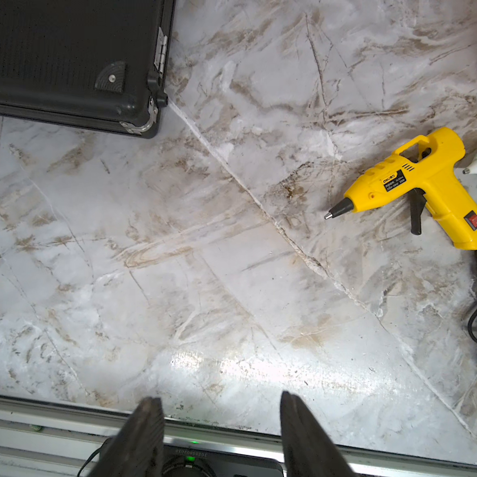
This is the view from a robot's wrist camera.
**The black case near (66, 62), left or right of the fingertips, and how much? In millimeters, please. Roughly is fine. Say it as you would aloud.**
left one hundred thirty-seven millimetres

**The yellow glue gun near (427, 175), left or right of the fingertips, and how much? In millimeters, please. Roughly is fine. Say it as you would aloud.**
right one hundred eighty-nine millimetres

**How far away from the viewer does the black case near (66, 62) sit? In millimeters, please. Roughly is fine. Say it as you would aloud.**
two hundred thirty-nine millimetres

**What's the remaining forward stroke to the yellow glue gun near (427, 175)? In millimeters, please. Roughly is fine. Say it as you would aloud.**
one hundred ninety-three millimetres

